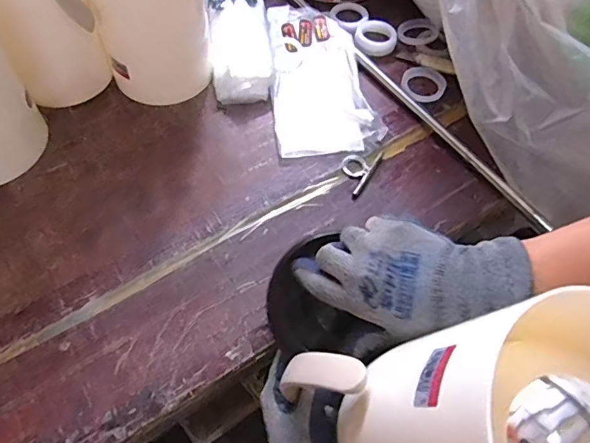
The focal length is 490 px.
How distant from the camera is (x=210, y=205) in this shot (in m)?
0.536

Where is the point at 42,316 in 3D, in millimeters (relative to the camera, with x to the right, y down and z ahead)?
(-244, 92, 463)

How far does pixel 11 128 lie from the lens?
0.516 meters

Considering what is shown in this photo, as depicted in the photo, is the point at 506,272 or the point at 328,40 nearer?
the point at 506,272

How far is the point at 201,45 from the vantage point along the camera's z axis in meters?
0.581

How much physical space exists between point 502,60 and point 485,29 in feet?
0.115

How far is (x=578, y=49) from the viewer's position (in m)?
0.459

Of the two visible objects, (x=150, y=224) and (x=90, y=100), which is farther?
(x=90, y=100)

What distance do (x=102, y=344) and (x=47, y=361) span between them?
50 millimetres

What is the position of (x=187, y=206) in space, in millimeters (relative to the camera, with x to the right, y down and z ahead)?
(-120, -17, 535)

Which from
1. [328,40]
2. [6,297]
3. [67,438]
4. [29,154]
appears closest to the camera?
[67,438]

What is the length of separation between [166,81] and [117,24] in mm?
86

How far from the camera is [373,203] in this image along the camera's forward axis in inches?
21.91

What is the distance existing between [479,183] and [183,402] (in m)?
0.401

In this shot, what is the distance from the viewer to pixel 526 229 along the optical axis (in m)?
0.553

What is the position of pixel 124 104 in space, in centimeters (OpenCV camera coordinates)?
(-21.8, -14.9, 60.2)

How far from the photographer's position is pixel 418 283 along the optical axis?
362mm

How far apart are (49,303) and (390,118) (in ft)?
1.466

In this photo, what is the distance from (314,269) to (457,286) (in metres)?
0.112

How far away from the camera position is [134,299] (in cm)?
47.8

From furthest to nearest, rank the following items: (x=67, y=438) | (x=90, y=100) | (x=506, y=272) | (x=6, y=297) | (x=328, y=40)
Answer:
(x=328, y=40)
(x=90, y=100)
(x=6, y=297)
(x=67, y=438)
(x=506, y=272)

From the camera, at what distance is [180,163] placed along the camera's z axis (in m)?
0.562
